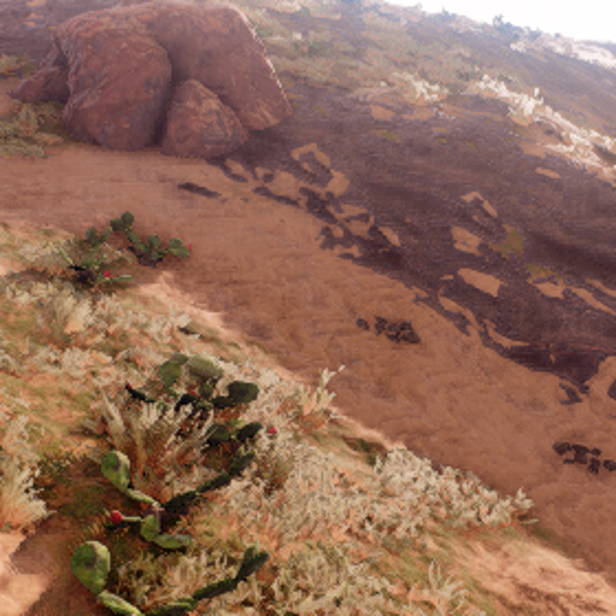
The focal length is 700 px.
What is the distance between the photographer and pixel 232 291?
8.10m

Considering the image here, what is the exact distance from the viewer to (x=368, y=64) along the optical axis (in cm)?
1792

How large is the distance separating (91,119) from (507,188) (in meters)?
6.68

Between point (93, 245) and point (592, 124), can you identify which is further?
point (592, 124)

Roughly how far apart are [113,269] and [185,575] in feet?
15.7

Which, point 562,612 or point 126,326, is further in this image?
point 126,326

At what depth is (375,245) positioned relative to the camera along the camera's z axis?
33.8 ft

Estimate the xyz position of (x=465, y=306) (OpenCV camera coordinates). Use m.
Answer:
(2.15, -0.02, 9.27)

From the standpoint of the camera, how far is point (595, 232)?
10.9 m

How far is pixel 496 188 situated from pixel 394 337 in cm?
495

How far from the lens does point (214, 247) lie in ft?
30.3

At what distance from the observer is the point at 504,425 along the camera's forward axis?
22.6 feet

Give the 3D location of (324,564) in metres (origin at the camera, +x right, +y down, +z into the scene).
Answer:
(0.11, 1.36, 3.76)

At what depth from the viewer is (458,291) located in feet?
31.3

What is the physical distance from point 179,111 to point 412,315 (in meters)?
5.63

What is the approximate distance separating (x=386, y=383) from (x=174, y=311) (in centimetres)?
215

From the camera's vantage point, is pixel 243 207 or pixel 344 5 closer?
pixel 243 207

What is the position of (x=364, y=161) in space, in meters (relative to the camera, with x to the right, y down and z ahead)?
(1.05, -2.53, 12.35)

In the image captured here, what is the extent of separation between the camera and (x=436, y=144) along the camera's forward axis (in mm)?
12909

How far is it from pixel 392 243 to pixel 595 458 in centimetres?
480

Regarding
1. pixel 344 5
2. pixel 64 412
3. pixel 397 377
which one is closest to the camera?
pixel 64 412

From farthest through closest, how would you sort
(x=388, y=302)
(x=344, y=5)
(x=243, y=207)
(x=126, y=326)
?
(x=344, y=5), (x=243, y=207), (x=388, y=302), (x=126, y=326)

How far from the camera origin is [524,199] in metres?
11.5
